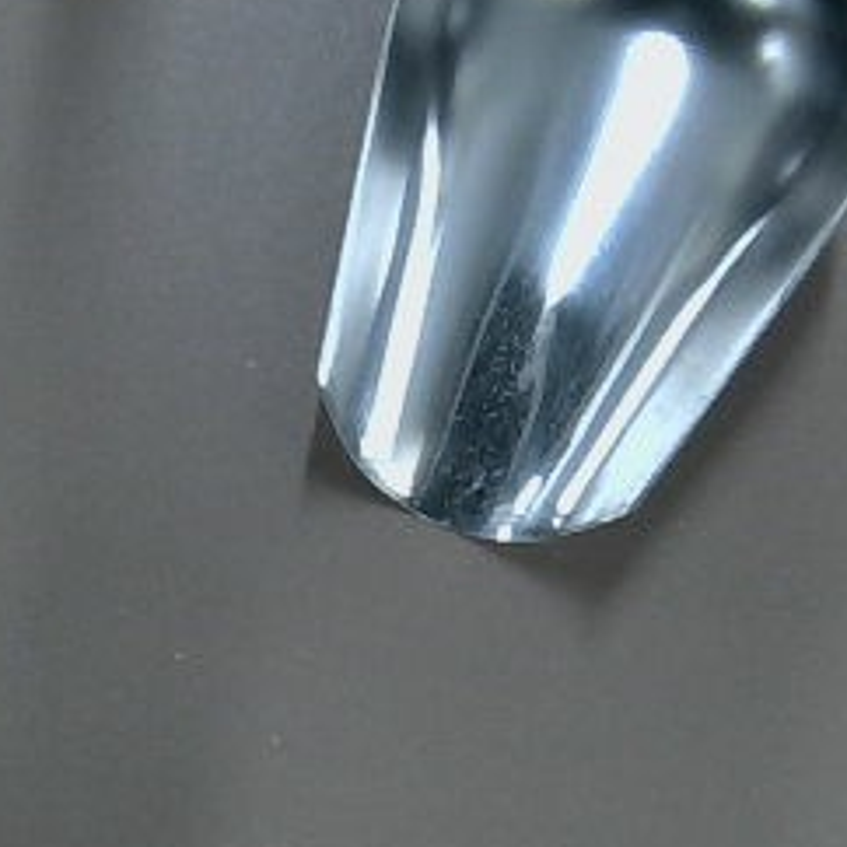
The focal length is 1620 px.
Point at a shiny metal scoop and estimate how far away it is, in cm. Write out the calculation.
Location: (621, 155)
Endpoints: (371, 108), (842, 217)
Size in pixels = √((842 - 371)² + (217 - 108)²) = 483 px
Real size ≈ 9.2 cm
Depth = focal length × real size / size in pixels = 1620 × 9.2 / 483 = 30.9 cm
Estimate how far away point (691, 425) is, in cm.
31.7
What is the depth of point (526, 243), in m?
0.317
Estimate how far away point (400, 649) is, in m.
0.335
